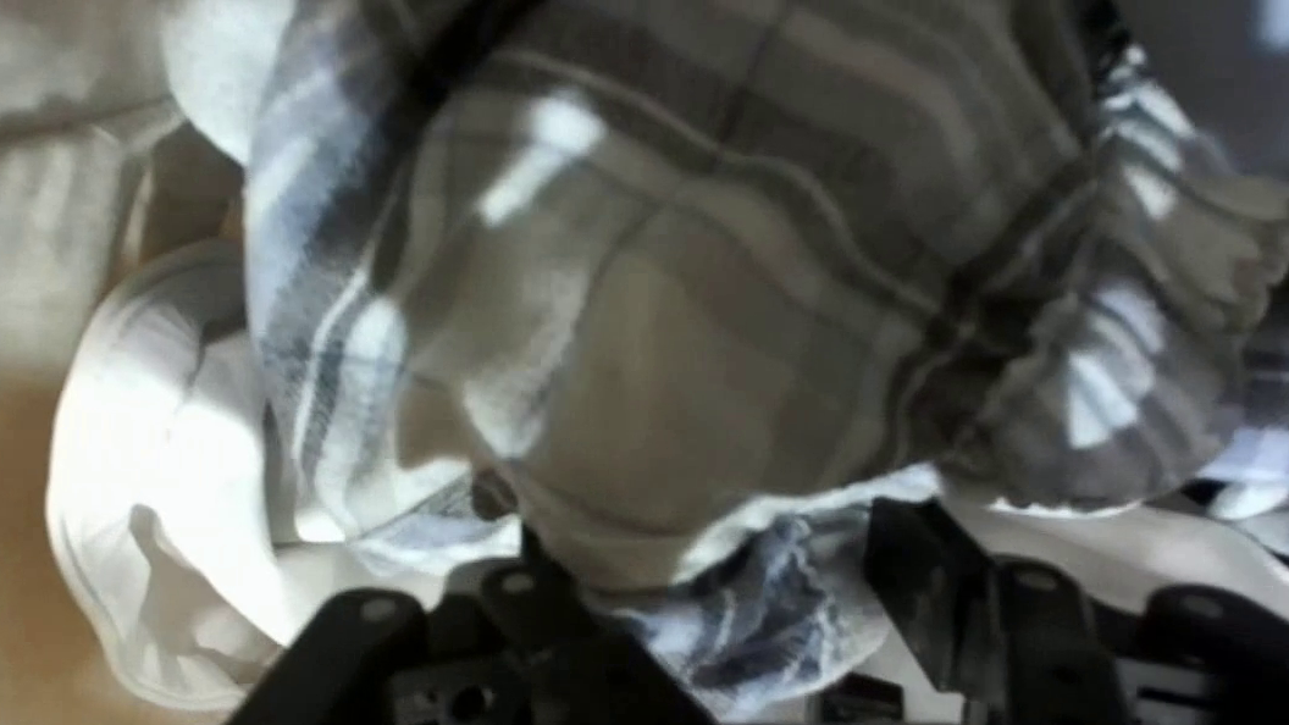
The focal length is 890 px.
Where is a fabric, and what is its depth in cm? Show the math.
Position in the image: (682, 294)
Opposite edges: (260, 357), (1237, 357)
Size in the image = 1237 - 260 = 977 px
Real size ≈ 14.6 cm
Distance from the camera = focal length · real size / size in the image = 890 · 14.6 / 977 = 13.3 cm
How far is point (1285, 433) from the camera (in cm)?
13.6
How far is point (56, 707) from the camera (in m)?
0.205
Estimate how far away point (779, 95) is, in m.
0.123
